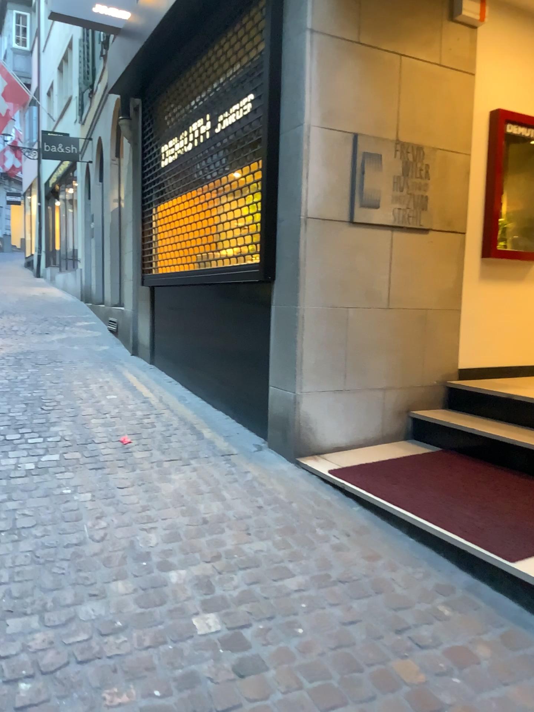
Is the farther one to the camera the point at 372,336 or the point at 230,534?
the point at 372,336

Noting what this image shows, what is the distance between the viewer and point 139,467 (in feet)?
10.7

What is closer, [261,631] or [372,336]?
[261,631]

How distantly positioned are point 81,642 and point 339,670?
2.59ft

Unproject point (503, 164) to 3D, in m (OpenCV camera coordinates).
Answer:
(1.67, -1.29, 4.14)

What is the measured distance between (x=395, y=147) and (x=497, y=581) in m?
2.52

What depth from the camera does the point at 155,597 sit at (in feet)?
6.70

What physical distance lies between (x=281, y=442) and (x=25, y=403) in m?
2.01

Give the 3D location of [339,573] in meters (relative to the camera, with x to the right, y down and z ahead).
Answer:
(0.28, 0.86, 2.25)

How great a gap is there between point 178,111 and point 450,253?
259cm

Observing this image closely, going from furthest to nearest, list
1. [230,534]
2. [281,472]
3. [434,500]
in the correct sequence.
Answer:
[281,472] > [434,500] > [230,534]

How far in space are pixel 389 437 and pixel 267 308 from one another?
112 centimetres

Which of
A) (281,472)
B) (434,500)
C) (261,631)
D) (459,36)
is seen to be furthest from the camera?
(459,36)

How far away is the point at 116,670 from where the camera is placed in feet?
5.55

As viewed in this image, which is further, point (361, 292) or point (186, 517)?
point (361, 292)

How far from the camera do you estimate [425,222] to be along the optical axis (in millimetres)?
3760

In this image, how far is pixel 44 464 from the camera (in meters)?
3.23

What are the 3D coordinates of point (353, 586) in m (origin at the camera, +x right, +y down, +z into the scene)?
(0.32, 0.88, 2.16)

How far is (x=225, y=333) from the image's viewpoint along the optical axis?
4242 mm

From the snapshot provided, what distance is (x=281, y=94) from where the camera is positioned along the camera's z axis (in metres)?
3.46

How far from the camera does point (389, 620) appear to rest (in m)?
1.98

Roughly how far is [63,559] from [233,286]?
2292 millimetres

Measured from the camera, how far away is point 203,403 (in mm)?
4656
